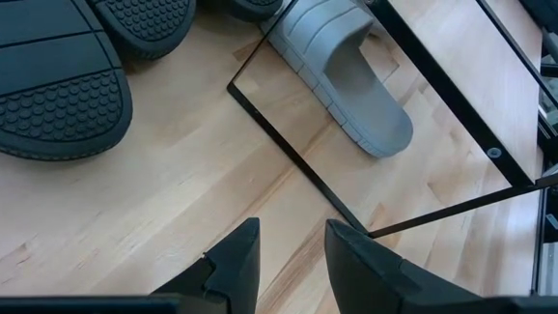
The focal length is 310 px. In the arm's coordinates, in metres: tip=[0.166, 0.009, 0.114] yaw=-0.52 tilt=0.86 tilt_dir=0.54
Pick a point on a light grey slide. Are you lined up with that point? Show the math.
Light grey slide: pixel (319, 34)
Going straight down, the gripper lands at: (190, 264)
Error right in the image ≈ 0.100 m
Error up in the image ≈ 0.222 m
Image right, in the arm's axes = (cos(yaw), sin(yaw)) = (cos(-0.52), sin(-0.52)) = (0.868, -0.497)
Image up, in the arm's axes = (-sin(yaw), cos(yaw)) = (0.497, 0.868)
Move = error right * image right + error up * image up = 0.100 * (0.868, -0.497) + 0.222 * (0.497, 0.868) = (0.197, 0.143) m
New position = tip + move = (0.166, 0.009) + (0.197, 0.143) = (0.363, 0.152) m
Length of the move = sqrt(0.197^2 + 0.143^2) = 0.243 m
Lined up (within 0.02 m)? 0.243 >= 0.02, so no
